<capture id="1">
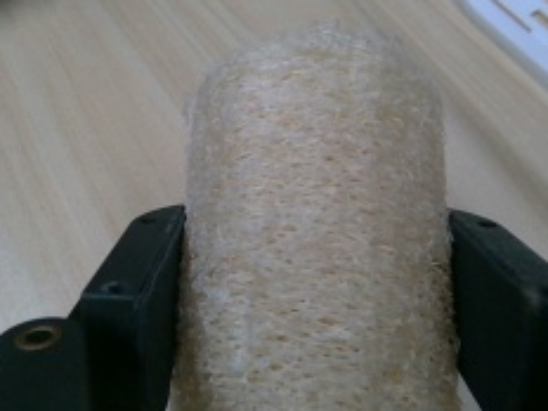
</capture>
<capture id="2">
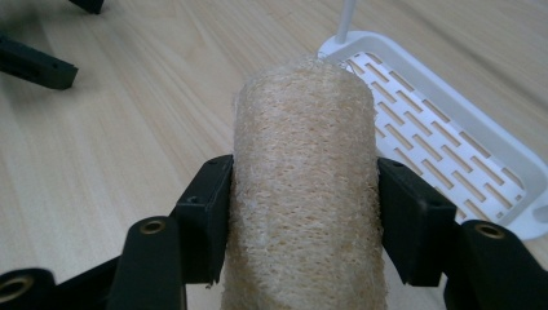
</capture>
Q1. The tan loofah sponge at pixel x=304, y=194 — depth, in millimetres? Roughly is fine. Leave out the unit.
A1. 64

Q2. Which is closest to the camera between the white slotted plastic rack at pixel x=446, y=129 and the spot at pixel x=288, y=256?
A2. spot at pixel x=288, y=256

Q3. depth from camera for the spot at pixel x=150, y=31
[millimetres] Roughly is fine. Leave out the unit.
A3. 229

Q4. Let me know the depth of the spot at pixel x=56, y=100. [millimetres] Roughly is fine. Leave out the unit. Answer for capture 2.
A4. 196

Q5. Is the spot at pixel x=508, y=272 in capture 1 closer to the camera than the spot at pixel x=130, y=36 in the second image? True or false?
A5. True.

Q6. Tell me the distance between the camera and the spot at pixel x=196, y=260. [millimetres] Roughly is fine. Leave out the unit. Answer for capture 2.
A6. 68

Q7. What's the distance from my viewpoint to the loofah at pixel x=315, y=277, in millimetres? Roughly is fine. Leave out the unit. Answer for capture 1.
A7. 63

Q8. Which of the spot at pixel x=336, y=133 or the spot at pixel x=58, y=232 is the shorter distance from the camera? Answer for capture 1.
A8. spot at pixel x=336, y=133

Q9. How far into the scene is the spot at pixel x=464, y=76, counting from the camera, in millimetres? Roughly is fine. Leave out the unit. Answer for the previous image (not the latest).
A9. 178

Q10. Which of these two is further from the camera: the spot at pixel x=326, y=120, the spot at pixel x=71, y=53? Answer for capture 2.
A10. spot at pixel x=71, y=53

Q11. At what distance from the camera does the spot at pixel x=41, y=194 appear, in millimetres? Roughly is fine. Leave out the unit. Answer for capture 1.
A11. 159

